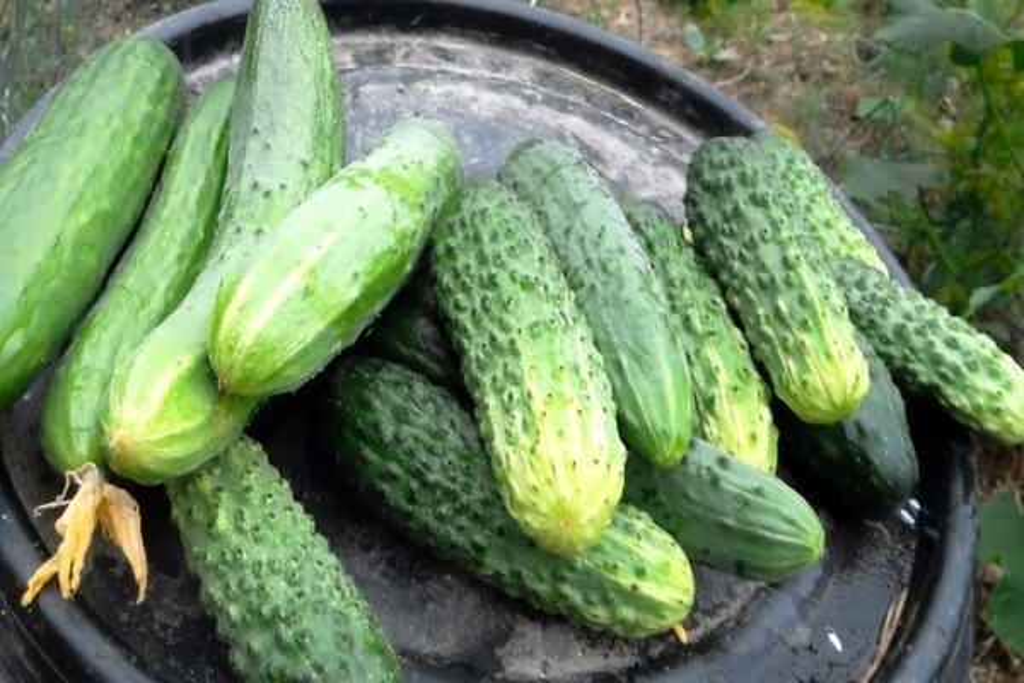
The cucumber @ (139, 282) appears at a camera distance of 0.715 m.
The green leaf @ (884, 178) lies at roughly 1.062 m from the camera.
